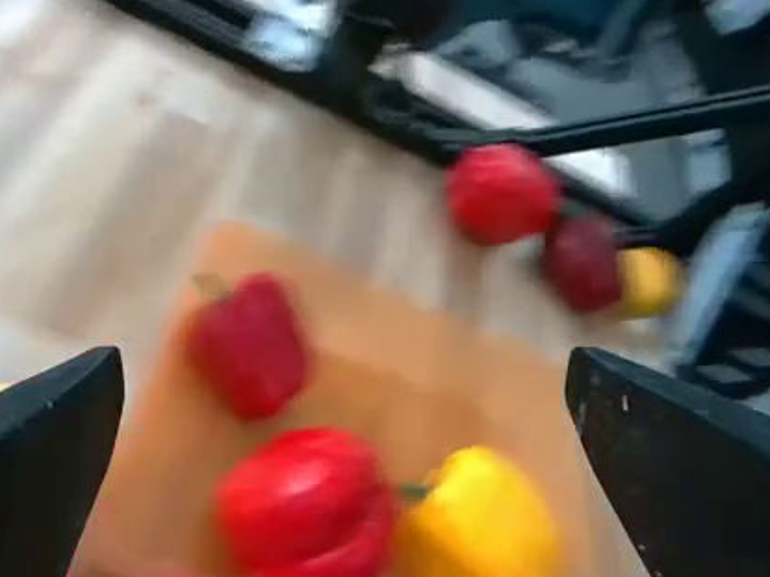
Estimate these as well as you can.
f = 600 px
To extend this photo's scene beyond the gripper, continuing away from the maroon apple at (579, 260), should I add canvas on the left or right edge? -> left
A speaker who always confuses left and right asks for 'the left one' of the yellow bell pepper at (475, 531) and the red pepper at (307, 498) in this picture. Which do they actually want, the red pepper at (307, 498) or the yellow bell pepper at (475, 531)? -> the yellow bell pepper
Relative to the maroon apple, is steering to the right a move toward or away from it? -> toward
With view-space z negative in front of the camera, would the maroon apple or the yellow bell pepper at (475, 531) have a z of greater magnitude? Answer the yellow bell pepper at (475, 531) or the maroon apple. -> the maroon apple
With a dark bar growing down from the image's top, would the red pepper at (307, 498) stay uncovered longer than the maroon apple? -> yes
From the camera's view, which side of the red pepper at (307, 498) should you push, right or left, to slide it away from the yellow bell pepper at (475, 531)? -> right
